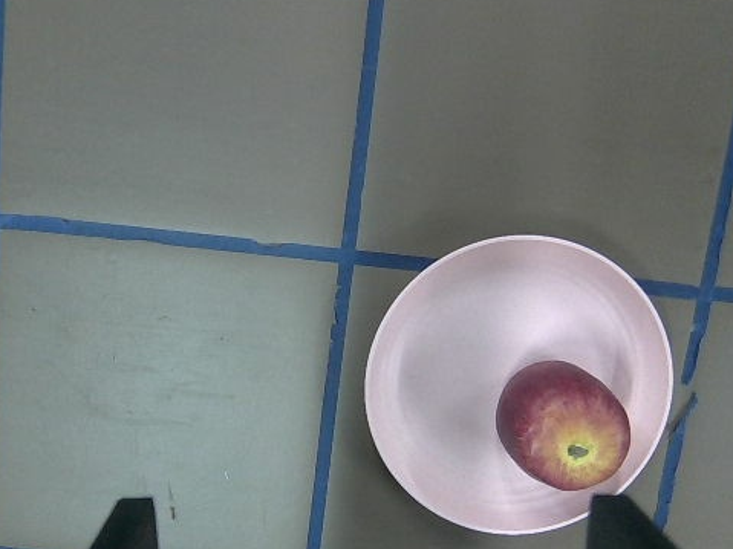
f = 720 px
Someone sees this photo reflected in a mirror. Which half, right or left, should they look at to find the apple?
left
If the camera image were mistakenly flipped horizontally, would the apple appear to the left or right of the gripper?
left
